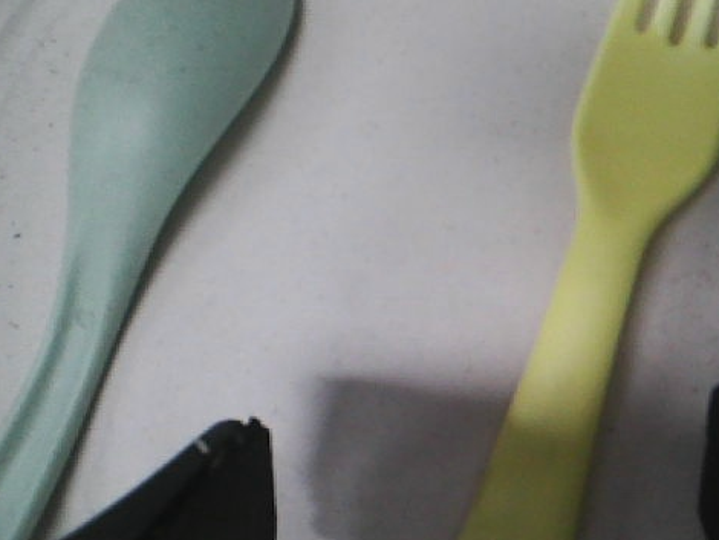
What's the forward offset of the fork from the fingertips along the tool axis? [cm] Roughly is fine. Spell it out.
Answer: Four centimetres.
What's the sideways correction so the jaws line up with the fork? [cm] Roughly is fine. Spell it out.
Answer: Three centimetres to the right.
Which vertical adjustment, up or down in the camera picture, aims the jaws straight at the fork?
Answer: Up.
